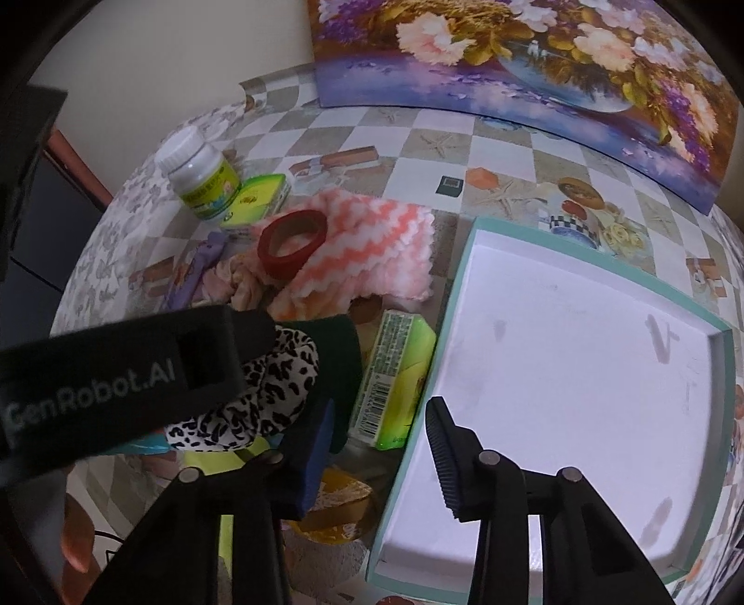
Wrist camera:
The actual length of the small green carton at (x=396, y=373) is close to 6 centimetres.
The distance between the camera and the white tray comes out to 16 centimetres.
As the crow flies, the white-lidded jar at (x=200, y=175) to the small green carton at (x=396, y=373) is 24 centimetres.
